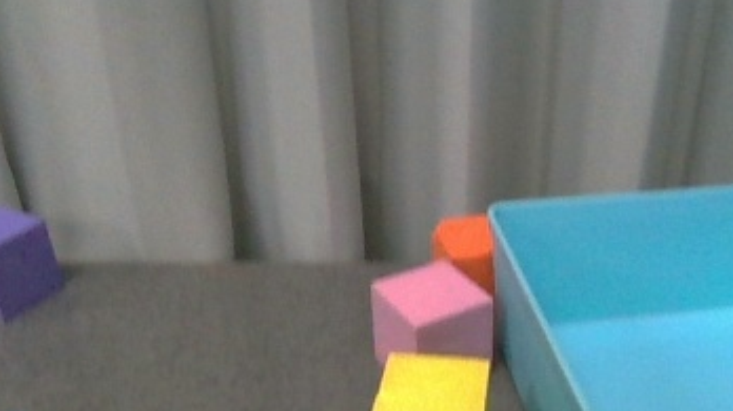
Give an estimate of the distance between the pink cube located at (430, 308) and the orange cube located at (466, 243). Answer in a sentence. It's about 94mm.
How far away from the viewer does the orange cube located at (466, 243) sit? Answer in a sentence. It's about 608mm away.
